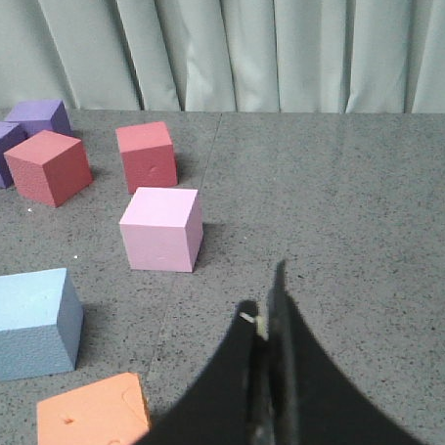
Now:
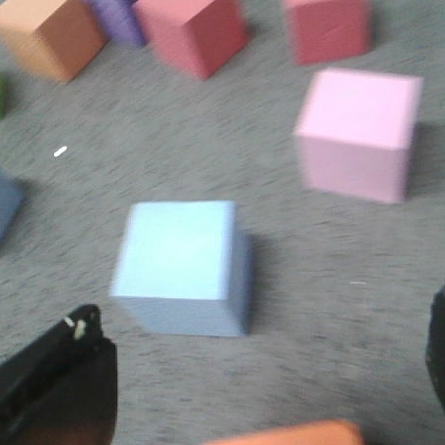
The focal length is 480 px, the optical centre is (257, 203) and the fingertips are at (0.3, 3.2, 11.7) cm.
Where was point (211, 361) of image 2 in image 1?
[47, 391]
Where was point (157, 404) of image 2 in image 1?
[2, 428]
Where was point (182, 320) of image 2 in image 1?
[26, 357]
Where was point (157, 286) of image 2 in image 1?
[8, 323]
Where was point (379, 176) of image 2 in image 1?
[177, 251]
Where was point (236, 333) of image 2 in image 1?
[69, 366]
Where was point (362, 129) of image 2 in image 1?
[163, 218]
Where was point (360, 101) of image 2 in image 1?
[162, 203]
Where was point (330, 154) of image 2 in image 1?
[141, 238]
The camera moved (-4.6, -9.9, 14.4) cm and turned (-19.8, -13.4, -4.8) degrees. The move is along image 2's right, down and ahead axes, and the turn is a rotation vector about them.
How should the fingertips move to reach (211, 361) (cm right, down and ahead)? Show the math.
Match in image 1: (47, 391)
Lens distortion: small
Corrected for the turn = (47, 391) rotated by (19.8, 13.4, 4.8) degrees = (173, 198)
Disparity in y = 198 − 361 = -163 px
Pixels from centre = 198 − 203 = -5 px
Depth = (focal length × move down − pixels from centre × move ahead) ÷ disparity = (480 × (-9.9) − (-5) × 14.4) ÷ (-163) = (-4752 − (-72)) ÷ (-163) = -4680 ÷ (-163) = 28.7 cm
Right of the camera = (x − centre x) × depth ÷ focal length = (211 − 257) × 28.7 ÷ 480 = -2.8 cm
Down from the camera = (y − centre y) × depth ÷ focal length = (361 − 203) × 28.7 ÷ 480 = 9.4 cm
Offset = (right, down, depth) − fingertips = (-2.8, 9.4, 28.7) − (0.3, 3.2, 11.7) = (-3.1, 6.2, 17.0) cm
Between the fingers? no
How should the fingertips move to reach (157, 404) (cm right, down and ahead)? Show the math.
Match in image 1: (2, 428)
Lens distortion: small
Corrected for the turn = (2, 428) rotated by (19.8, 13.4, 4.8) degrees = (139, 223)
Disparity in y = 223 − 404 = -181 px
Pixels from centre = 223 − 203 = 20 px
Depth = (focal length × move down − pixels from centre × move ahead) ÷ disparity = (480 × (-9.9) − 20 × 14.4) ÷ (-181) = (-4752 − 288) ÷ (-181) = -5040 ÷ (-181) = 27.8 cm
Right of the camera ≈ -5.7 cm
Down from the camera ≈ 11.5 cm
Offset = (right, down, depth) − fingertips = (-5.7, 11.5, 27.8) − (0.3, 3.2, 11.7) = (-6.0, 8.3, 16.1) cm
Between the fingers? no
